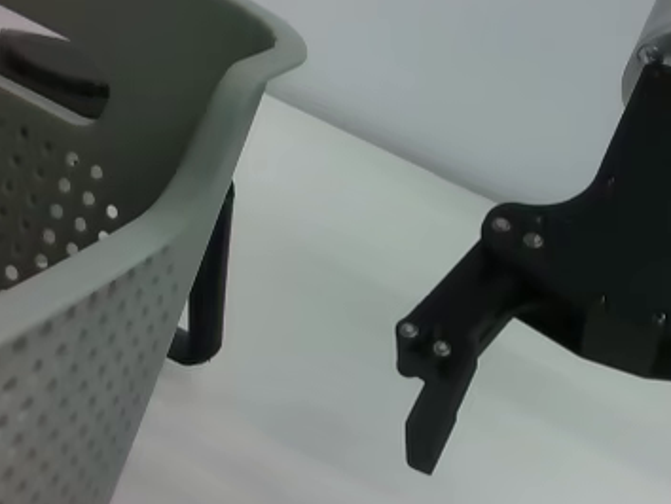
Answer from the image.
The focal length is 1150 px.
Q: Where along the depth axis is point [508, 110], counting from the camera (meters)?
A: Looks like 0.877 meters.
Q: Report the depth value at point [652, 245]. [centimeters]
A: It's 32.7 centimeters away.
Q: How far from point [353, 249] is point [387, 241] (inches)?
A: Close to 1.5 inches.
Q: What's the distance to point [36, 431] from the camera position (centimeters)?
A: Somewhere near 28.2 centimeters.
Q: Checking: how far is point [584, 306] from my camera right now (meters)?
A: Approximately 0.330 meters.
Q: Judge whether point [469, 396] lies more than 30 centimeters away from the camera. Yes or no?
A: yes
